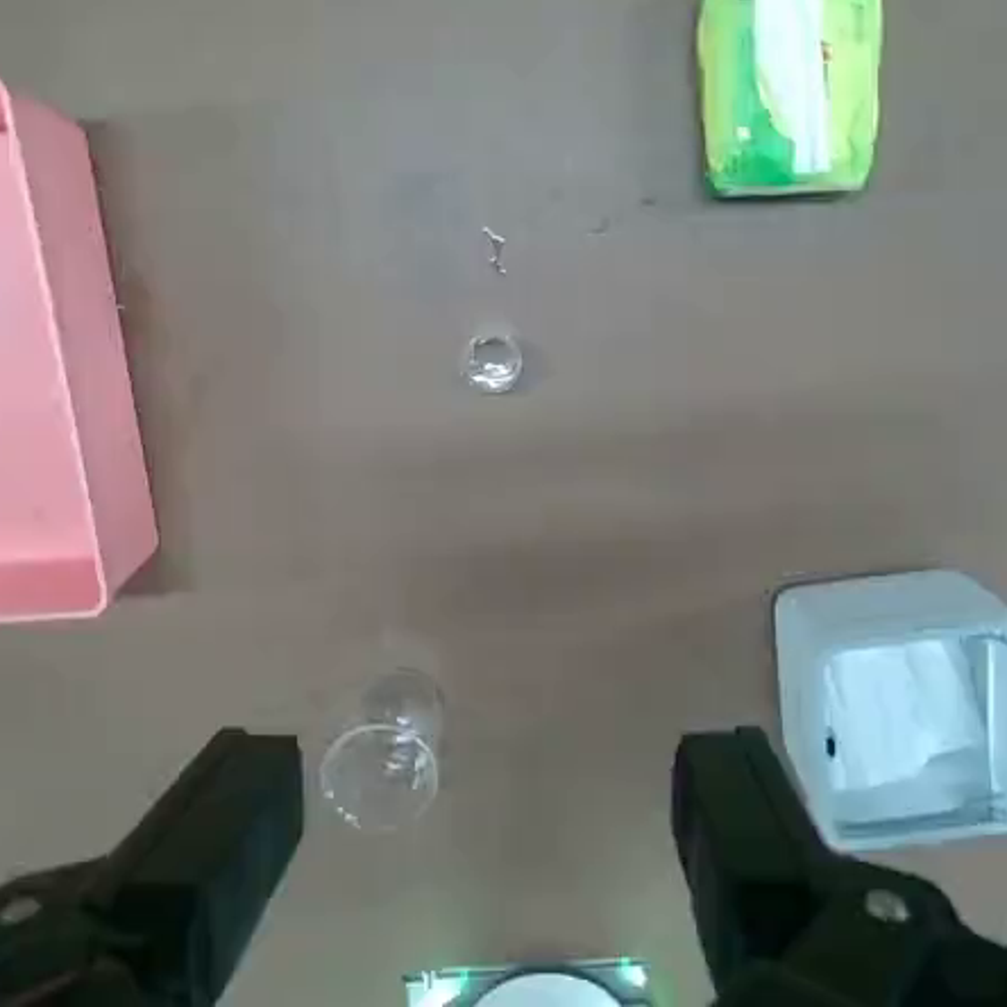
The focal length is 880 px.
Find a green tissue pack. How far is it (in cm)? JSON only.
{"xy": [788, 71], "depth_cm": 51.6}
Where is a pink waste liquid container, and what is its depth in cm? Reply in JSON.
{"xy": [94, 352], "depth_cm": 55.7}
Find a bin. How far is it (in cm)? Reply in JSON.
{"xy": [901, 715], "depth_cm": 62.0}
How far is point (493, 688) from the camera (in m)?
0.672
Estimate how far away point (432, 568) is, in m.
0.650
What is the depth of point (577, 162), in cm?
58.6
